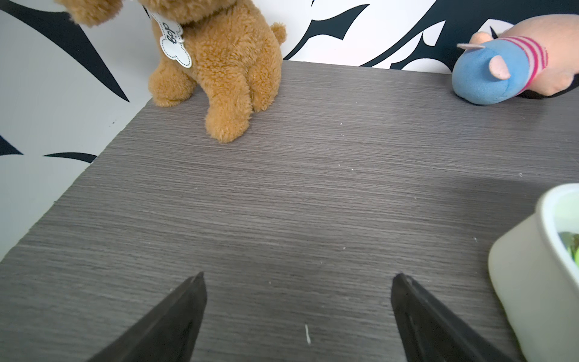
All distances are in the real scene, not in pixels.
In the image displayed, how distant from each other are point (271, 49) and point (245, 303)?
264 mm

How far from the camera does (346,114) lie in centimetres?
27.8

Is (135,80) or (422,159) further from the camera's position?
(135,80)

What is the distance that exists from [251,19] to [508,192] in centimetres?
31.8

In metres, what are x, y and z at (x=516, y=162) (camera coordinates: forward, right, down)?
(0.232, 0.255, -0.013)

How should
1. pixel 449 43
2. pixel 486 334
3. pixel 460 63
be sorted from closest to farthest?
1. pixel 486 334
2. pixel 460 63
3. pixel 449 43

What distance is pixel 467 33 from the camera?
341 mm

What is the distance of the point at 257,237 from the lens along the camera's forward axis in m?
0.166

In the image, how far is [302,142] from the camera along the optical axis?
0.793 ft

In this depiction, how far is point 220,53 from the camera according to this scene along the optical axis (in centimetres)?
20.9

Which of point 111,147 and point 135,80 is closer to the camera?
point 111,147

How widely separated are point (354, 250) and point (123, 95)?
1.192ft

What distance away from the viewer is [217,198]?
0.190m

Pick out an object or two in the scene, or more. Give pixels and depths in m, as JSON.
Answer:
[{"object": "white box", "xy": [526, 282], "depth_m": 0.127}, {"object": "plush dog", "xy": [225, 62], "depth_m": 0.213}]

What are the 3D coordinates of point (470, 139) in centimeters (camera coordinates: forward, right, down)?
(25.3, 22.1, -4.0)

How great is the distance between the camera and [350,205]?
188 millimetres

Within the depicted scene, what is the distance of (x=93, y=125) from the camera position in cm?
26.4

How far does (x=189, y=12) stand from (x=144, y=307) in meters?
0.226
